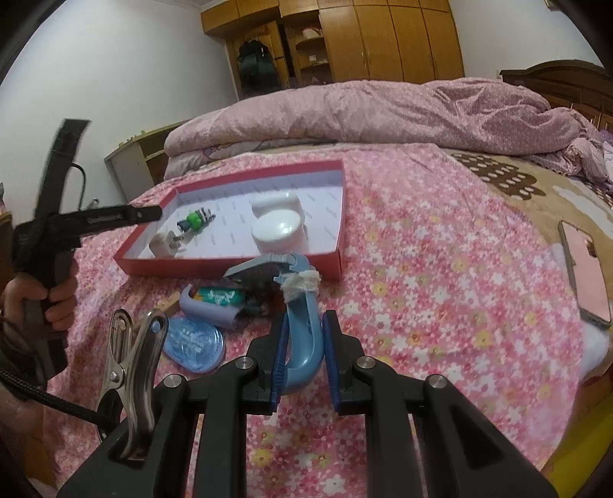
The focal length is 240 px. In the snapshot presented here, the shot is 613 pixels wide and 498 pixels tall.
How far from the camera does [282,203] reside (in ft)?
0.642

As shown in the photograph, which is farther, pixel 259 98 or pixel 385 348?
pixel 259 98

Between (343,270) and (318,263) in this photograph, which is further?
(343,270)

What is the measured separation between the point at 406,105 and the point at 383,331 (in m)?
0.664

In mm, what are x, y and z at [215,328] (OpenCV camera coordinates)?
(-68, 53, 161)

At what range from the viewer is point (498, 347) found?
107 mm

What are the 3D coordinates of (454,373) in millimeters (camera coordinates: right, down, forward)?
(91, 71, 112)

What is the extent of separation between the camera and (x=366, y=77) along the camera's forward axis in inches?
79.07

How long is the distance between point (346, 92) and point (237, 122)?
1.265 ft

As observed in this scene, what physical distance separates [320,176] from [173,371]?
27.5 cm

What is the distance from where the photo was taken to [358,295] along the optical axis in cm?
17.3

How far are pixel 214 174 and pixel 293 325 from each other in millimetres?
489

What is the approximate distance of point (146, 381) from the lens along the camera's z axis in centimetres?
6.1

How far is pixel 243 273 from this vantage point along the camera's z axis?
0.503 feet

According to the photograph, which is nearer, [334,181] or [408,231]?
[408,231]

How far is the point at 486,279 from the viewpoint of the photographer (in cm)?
15.0

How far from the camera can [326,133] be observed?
63.9 cm
